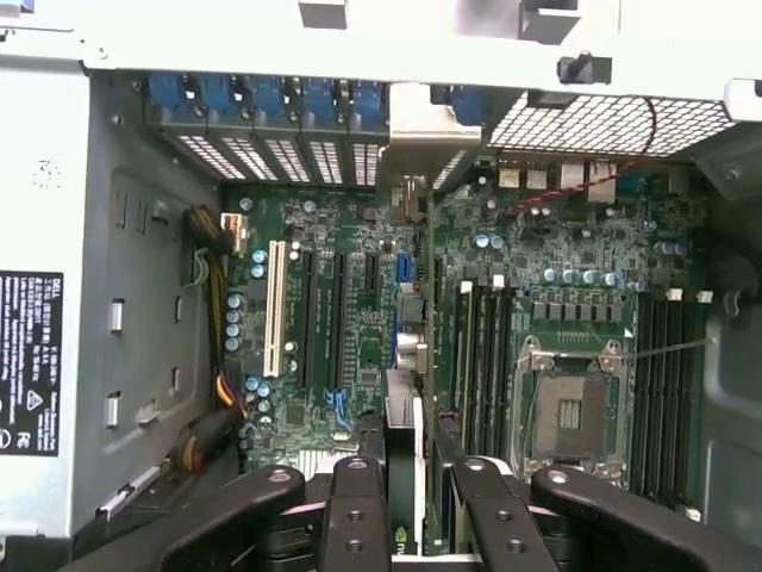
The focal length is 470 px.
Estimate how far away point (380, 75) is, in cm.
16.1
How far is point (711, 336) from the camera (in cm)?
31.4
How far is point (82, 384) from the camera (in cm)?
16.7
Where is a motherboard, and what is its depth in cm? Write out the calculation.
Location: (538, 304)
Endpoints: (227, 310), (698, 336)
Apparent size = sqrt((698 - 227)^2 + (336 - 310)^2) = 472 px
Real size: about 31.5 cm
Depth = focal length * real size / apparent size = 470 * 31.5 / 472 = 31.4 cm
